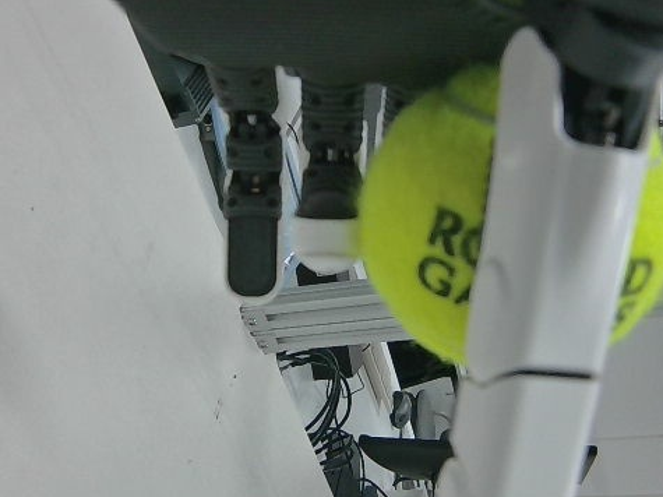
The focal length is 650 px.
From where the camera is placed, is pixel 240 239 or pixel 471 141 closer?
pixel 471 141

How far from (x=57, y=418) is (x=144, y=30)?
1.164 ft

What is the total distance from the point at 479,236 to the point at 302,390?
3.083 feet

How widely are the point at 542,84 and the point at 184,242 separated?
51.2cm

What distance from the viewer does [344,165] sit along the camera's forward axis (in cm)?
18.0

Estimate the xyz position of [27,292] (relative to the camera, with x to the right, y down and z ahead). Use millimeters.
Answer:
(-183, 26, 389)

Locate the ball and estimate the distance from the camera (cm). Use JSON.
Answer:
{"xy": [440, 251], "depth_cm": 12.7}

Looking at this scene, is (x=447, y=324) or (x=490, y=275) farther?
(x=447, y=324)

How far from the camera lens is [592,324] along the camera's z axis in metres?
0.10

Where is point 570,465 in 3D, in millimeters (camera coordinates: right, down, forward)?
(38, 35, 103)

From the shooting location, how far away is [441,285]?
0.456 feet

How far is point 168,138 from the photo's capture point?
56.7 cm

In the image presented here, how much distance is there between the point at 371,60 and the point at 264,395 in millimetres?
616

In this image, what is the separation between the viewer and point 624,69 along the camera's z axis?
0.08 m

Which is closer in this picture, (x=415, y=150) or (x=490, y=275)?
(x=490, y=275)

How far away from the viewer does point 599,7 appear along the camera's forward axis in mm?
80

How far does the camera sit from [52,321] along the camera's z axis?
1.333 ft

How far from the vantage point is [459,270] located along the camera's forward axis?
125mm
